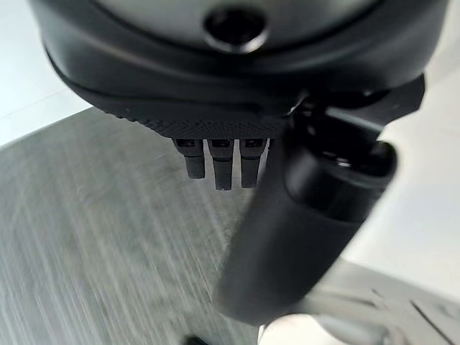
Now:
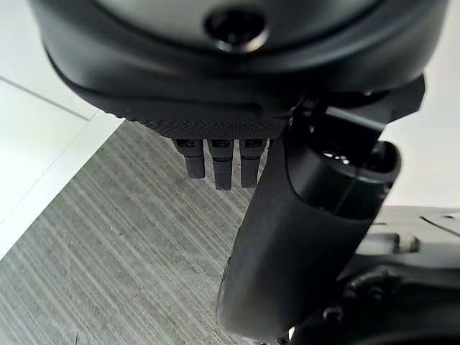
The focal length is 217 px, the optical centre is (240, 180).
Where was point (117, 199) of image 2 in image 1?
[99, 160]
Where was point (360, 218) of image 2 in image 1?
on the gripper
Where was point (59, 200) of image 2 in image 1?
[36, 137]
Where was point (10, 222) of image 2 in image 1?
out of view
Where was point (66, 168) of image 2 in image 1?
[58, 108]
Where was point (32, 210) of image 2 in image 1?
[4, 137]
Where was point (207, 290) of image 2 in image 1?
[155, 284]
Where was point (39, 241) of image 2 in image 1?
out of view
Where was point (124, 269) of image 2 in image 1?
[78, 233]
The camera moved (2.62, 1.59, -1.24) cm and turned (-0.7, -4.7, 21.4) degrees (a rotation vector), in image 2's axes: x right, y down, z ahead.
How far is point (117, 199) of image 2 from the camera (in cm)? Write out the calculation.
In image 1: (99, 160)
Lens distortion: small
With the camera's turn undone = (99, 160) rotated by (0.7, 4.7, -21.4) degrees = (125, 206)
Disparity in x = 125 - 117 = 8 px, too small to triangulate
Estimated depth: about 59.9 cm
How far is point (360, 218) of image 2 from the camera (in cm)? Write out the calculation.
In image 1: it moves with the camera, so can't triangulate
Estimated depth: about 6.0 cm
